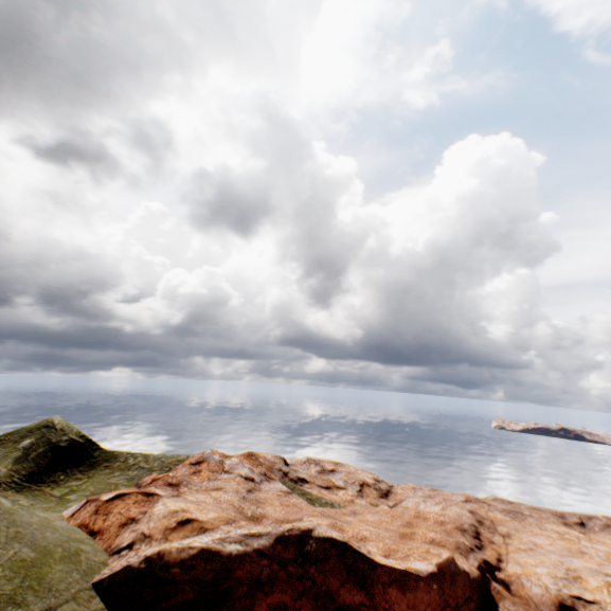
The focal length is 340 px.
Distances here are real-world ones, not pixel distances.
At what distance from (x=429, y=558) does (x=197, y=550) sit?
1444 centimetres

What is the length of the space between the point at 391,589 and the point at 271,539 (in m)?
6.60

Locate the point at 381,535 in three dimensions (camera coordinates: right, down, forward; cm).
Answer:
(562, 1723, 2489)

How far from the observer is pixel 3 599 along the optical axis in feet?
34.3

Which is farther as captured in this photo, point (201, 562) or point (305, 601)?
point (305, 601)

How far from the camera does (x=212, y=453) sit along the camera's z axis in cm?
2910

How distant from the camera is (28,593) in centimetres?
1113

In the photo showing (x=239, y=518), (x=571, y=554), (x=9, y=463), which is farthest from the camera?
(x=571, y=554)

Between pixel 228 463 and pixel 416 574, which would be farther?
pixel 228 463

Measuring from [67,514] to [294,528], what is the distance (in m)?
13.5

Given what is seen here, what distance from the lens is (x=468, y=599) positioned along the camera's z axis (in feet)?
71.8

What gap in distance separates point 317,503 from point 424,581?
1551 centimetres

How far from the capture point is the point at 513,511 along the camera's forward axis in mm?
39925

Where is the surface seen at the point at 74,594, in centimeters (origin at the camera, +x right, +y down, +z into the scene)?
(-839, 1066, 1229)

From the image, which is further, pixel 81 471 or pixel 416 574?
pixel 81 471

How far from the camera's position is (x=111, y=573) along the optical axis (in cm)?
1368

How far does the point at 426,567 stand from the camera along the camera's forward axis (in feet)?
62.6

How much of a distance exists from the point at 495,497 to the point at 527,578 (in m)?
20.4

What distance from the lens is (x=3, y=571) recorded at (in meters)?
11.2

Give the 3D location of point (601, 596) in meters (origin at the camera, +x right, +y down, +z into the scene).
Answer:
(22.82, 22.72, 25.95)

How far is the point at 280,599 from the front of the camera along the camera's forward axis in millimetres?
15065

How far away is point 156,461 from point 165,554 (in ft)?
61.3

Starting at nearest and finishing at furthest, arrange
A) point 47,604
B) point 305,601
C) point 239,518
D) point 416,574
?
point 47,604 < point 305,601 < point 416,574 < point 239,518
